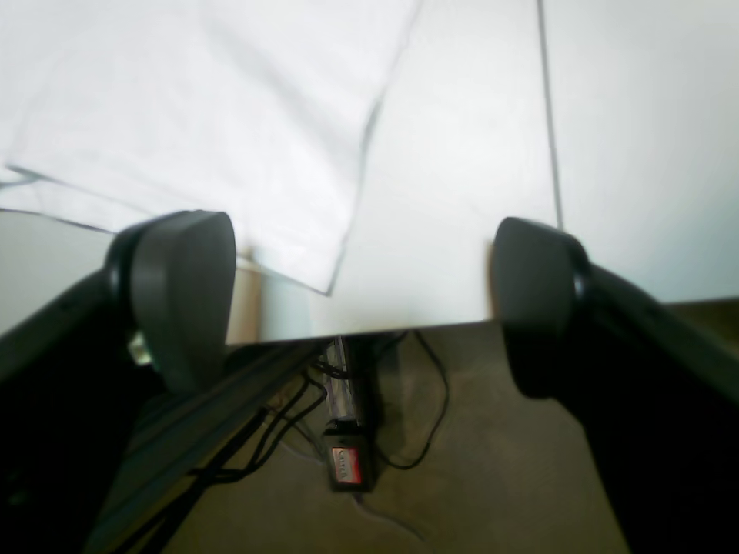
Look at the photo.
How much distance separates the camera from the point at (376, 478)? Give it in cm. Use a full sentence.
The point at (376, 478) lies at roughly 92.4 centimeters from the camera.
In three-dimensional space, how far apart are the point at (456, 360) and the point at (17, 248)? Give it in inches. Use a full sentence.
The segment joining the point at (456, 360) and the point at (17, 248) has a length of 30.9 inches.
